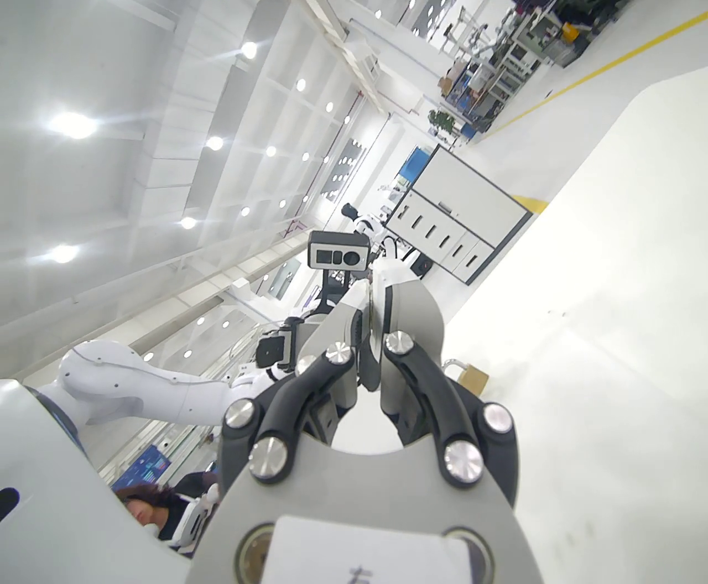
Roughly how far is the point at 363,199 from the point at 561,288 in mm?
6634

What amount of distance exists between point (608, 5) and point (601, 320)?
4924 mm

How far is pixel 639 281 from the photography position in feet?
0.775

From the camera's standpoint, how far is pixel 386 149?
21.008 ft

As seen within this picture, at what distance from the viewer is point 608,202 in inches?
13.12

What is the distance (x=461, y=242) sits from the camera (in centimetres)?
238.2

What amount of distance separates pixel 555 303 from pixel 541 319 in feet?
0.079

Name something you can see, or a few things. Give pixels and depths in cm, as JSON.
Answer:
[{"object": "padlock", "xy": [469, 379], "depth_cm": 35.5}, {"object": "grey cabinet", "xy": [464, 222], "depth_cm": 232.8}]

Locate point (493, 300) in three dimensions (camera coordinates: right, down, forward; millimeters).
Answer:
(217, 32, 459)

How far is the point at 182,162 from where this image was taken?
344.3cm

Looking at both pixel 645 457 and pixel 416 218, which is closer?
pixel 645 457

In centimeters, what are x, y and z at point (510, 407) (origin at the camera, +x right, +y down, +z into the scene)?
(15.7, 13.8, 29.0)

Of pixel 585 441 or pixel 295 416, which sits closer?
pixel 295 416

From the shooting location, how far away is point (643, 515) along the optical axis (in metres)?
0.141

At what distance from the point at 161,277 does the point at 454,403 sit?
17.566 feet

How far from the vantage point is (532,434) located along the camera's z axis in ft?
0.811

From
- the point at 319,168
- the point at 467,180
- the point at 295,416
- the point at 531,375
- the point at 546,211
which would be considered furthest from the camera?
the point at 319,168

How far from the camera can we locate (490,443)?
0.068m
